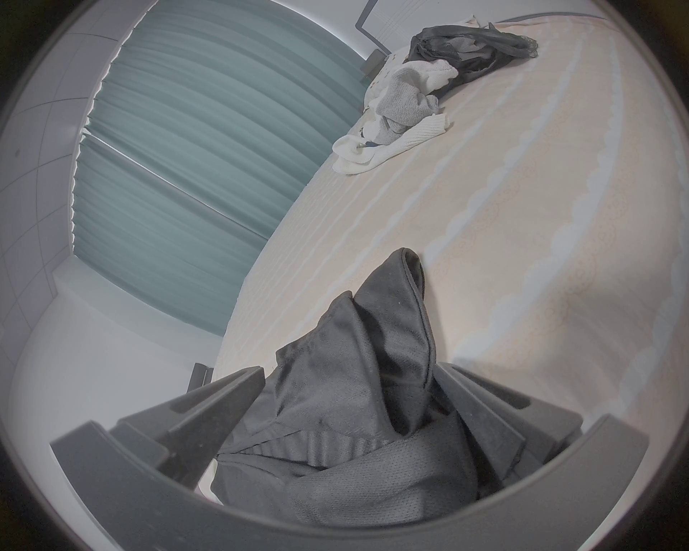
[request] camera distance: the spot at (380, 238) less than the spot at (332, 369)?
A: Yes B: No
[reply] B: No
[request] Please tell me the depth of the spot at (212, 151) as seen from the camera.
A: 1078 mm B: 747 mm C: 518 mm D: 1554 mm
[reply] A: 1078 mm
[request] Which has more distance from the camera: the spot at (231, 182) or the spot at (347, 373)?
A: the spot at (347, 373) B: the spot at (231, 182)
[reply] B: the spot at (231, 182)
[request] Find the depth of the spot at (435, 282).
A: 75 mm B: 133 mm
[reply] B: 133 mm
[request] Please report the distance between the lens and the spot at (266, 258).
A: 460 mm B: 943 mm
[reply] B: 943 mm
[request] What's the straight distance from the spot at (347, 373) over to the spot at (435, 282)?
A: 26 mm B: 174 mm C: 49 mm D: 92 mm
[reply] D: 92 mm
